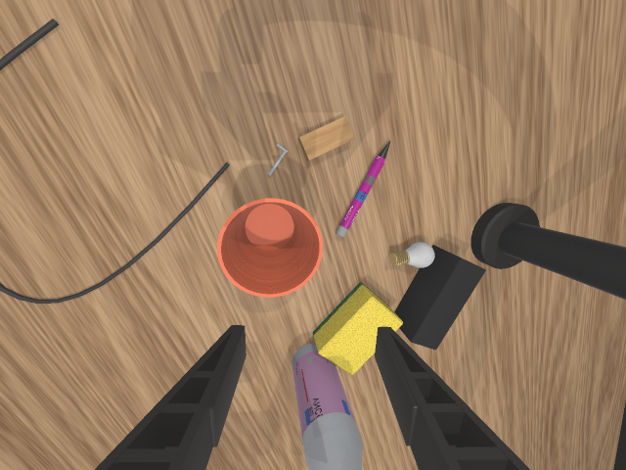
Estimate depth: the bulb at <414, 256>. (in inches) The bulb at <414, 256> sits about 12 inches away.
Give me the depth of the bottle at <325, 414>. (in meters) 0.24 meters or so.
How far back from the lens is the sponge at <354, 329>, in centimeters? Close to 29 centimeters.
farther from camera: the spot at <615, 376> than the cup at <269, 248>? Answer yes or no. Yes.
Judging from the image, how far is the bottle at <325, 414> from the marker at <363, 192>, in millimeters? That's roughly 230 millimeters.
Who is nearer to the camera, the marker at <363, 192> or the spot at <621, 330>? That would be the marker at <363, 192>.
